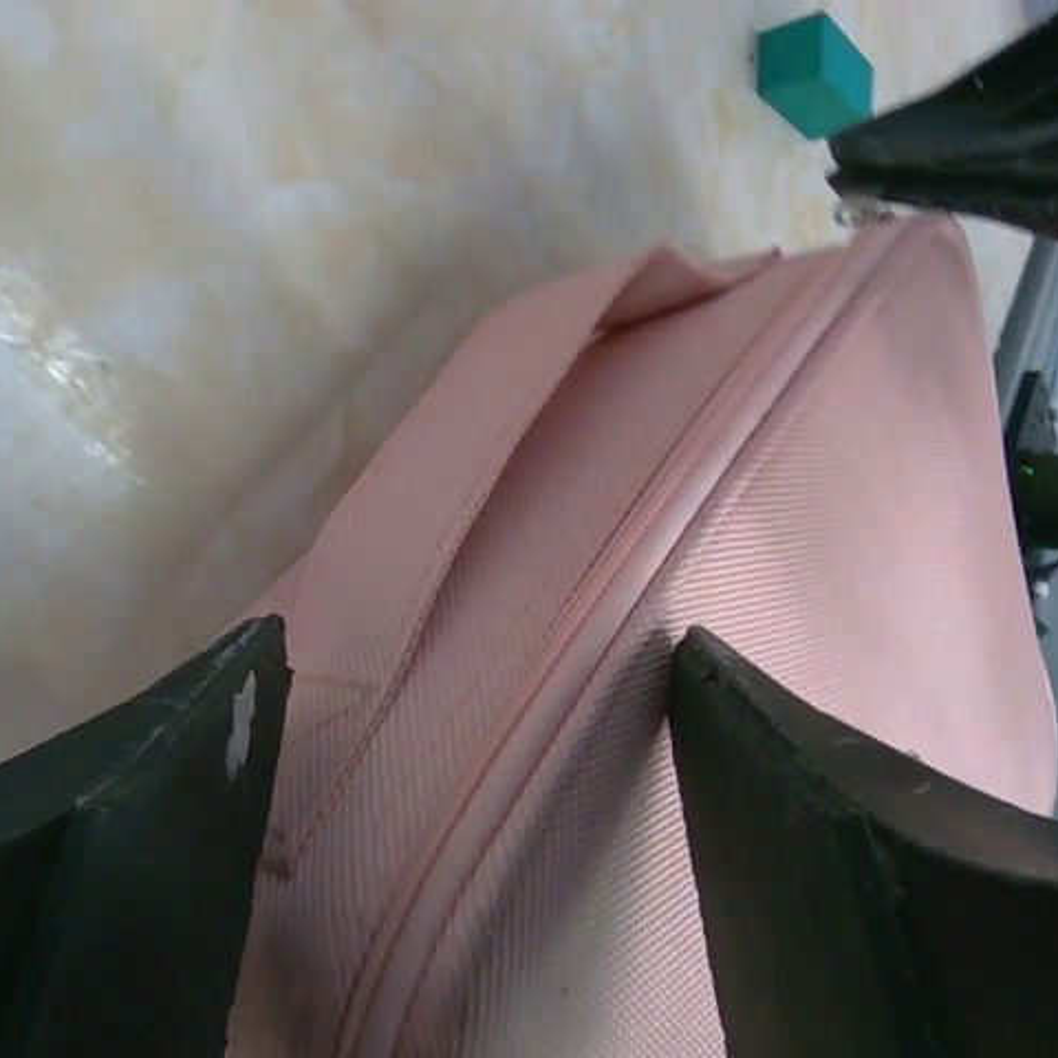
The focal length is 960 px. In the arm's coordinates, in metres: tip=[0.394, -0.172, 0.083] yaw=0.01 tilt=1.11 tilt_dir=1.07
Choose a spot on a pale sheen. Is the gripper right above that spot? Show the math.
Pale sheen: pixel (9, 276)
Going straight down, the gripper lands at: (469, 652)
Error right in the picture ~ -0.048 m
Error up in the picture ~ 0.062 m
Picture right, in the arm's axes = (cos(yaw), sin(yaw)) = (cos(0.01), sin(0.01)) = (1.000, 0.010)
Picture up, in the arm's axes = (-sin(yaw), cos(yaw)) = (-0.010, 1.000)
Move = error right * picture right + error up * picture up = -0.048 * (1.000, 0.010) + 0.062 * (-0.010, 1.000) = (-0.049, 0.062) m
Goal = tip + move = (0.394, -0.172) + (-0.049, 0.062) = (0.345, -0.110) m
Length of the move = sqrt((-0.049)**2 + 0.062**2) = 0.079 m
Lined up (within 0.02 m)? 0.079 >= 0.02, so no
